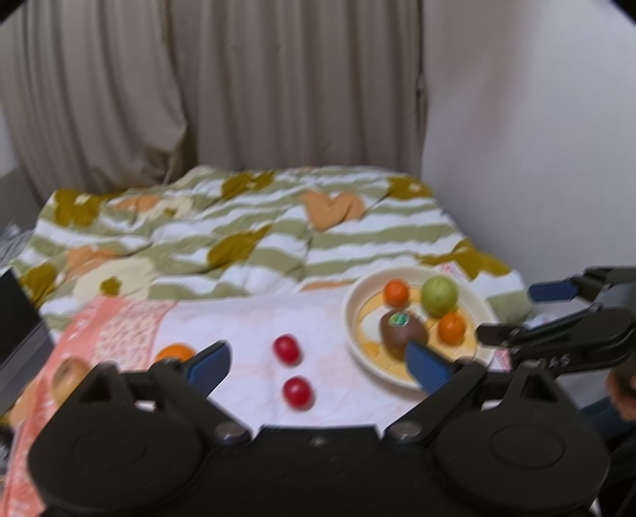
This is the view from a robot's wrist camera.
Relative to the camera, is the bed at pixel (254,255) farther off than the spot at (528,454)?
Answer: yes
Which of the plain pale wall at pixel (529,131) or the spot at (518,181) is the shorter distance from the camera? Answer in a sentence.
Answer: Of the two, the plain pale wall at pixel (529,131) and the spot at (518,181), the one nearest the camera is the plain pale wall at pixel (529,131).
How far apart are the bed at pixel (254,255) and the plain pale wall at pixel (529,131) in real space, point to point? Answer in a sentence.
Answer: The distance separating the bed at pixel (254,255) and the plain pale wall at pixel (529,131) is roughly 33.7 inches.
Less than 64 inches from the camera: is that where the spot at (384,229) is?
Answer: yes
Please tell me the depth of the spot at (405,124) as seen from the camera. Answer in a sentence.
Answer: In this image, the depth of the spot at (405,124) is roughly 50.4 inches.
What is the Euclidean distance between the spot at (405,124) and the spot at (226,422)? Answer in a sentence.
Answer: As the crow flies, the spot at (405,124) to the spot at (226,422) is 59.7 inches.
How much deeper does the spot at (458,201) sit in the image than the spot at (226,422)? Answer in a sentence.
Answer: How much farther the spot at (458,201) is than the spot at (226,422) from the camera: 40.7 inches.
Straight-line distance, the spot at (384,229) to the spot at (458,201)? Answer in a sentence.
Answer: Between the spot at (384,229) and the spot at (458,201), the distance is 17.9 inches.
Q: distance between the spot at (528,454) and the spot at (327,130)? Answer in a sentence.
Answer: Going straight from the spot at (528,454) to the spot at (327,130) covers 58.5 inches.
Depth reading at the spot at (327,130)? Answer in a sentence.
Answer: The camera is separated from the spot at (327,130) by 52.1 inches.
